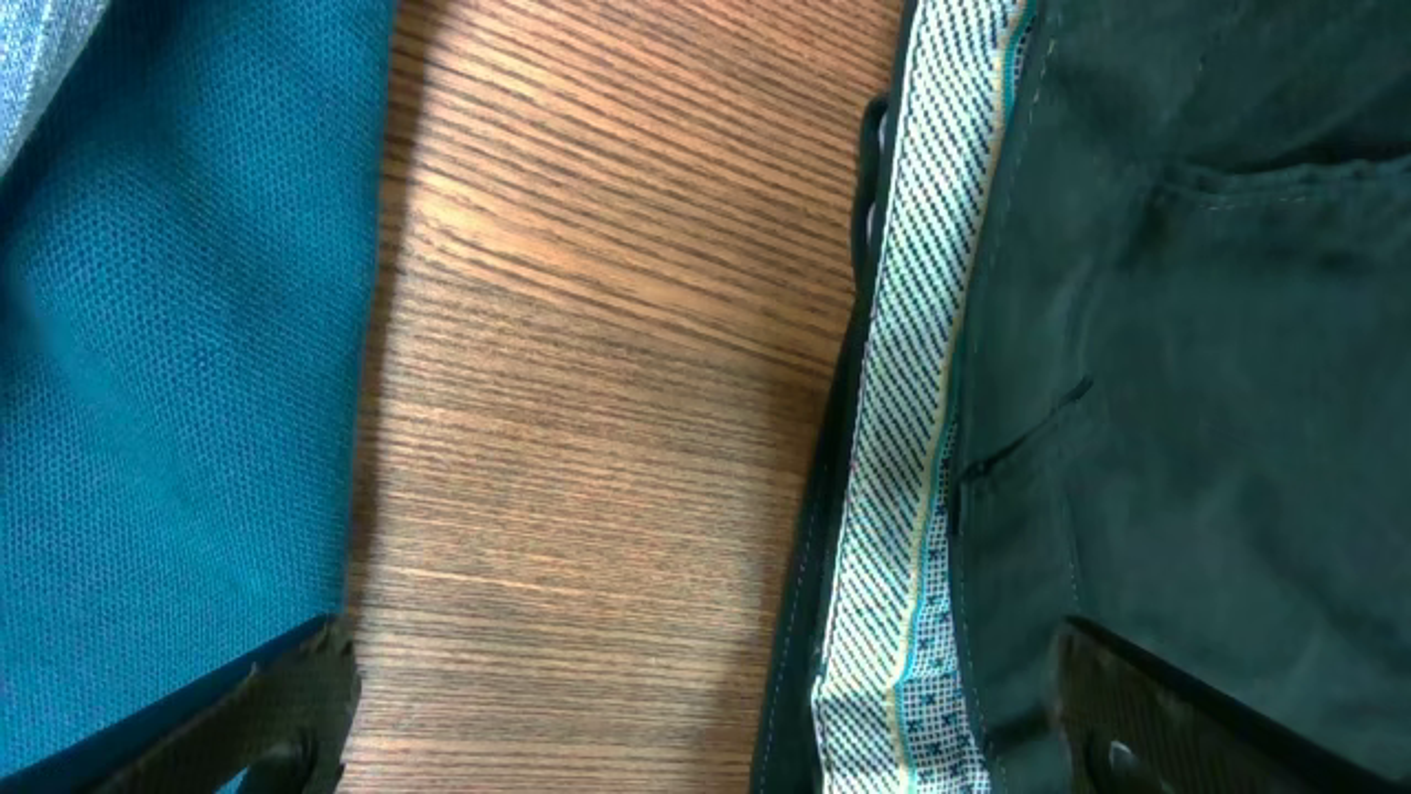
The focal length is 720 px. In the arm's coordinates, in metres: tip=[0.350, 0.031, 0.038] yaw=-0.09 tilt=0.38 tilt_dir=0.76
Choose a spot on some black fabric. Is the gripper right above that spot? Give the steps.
Black fabric: at (1182, 503)
Spot straight below the gripper: (635, 520)
Gap right in the image ≈ 0.145 m
Gap up in the image ≈ -0.008 m (measured in the arm's xy plane; from this camera angle, the point appears above the landing spot)
Image right, in the arm's axes = (cos(yaw), sin(yaw)) = (cos(-0.09), sin(-0.09)) = (0.996, -0.090)
Image up, in the arm's axes = (-sin(yaw), cos(yaw)) = (0.090, 0.996)
Move = gap right × image right + gap up × image up = 0.145 × (0.996, -0.090) + (-0.008) × (0.090, 0.996) = (0.144, -0.021) m
New position = tip + move = (0.350, 0.031) + (0.144, -0.021) = (0.494, 0.010) m
Length of the move = √(0.144² + (-0.021)²) = 0.146 m
Lined up (within 0.02 m)? 0.146 ≥ 0.02, so no
